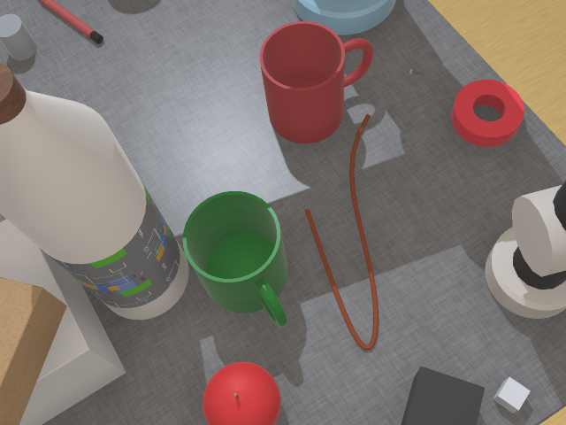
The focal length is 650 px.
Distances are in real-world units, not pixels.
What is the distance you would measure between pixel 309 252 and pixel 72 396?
24.8cm

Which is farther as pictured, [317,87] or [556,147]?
[556,147]

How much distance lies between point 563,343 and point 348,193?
0.238 m

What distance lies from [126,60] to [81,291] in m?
0.277

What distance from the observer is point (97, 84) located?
2.359 ft

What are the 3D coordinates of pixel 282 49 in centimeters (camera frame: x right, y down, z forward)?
(0.0, -16.2, 63.9)

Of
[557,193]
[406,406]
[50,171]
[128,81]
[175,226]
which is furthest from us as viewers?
[128,81]

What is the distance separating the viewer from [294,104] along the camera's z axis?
605mm

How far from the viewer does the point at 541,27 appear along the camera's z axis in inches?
63.03

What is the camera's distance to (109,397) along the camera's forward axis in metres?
0.577

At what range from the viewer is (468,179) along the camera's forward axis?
63.9 centimetres

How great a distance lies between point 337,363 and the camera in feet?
1.884

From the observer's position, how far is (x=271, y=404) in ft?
1.694

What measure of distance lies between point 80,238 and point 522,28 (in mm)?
1465

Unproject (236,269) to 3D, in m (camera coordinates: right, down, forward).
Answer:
(-0.044, 0.054, 0.613)

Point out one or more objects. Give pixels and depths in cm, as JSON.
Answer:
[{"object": "cylinder", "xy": [16, 37], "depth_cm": 71.0}, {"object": "mug", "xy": [307, 66], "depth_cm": 67.4}]

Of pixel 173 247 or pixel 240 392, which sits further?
pixel 173 247

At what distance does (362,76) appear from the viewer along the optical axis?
69.8 cm
